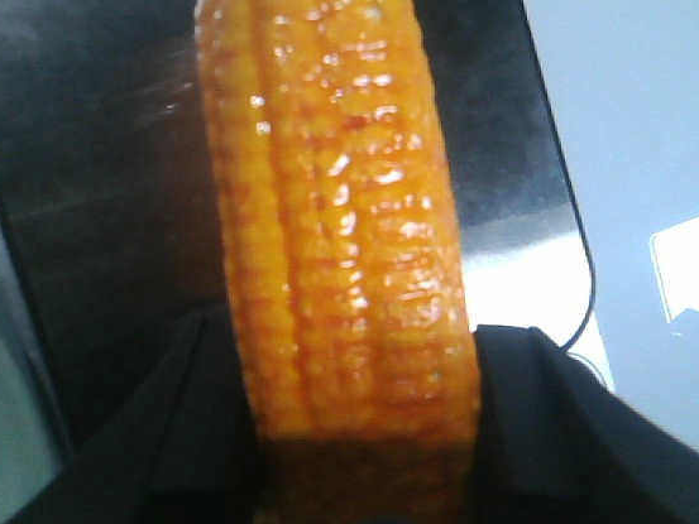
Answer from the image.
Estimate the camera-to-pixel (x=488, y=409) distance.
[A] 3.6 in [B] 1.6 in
[A] 3.6 in
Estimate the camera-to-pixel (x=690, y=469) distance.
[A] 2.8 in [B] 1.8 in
[A] 2.8 in
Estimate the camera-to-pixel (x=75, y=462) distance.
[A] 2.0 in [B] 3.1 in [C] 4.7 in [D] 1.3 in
[B] 3.1 in
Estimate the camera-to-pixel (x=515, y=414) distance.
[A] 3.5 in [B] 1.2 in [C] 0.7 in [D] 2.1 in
[A] 3.5 in
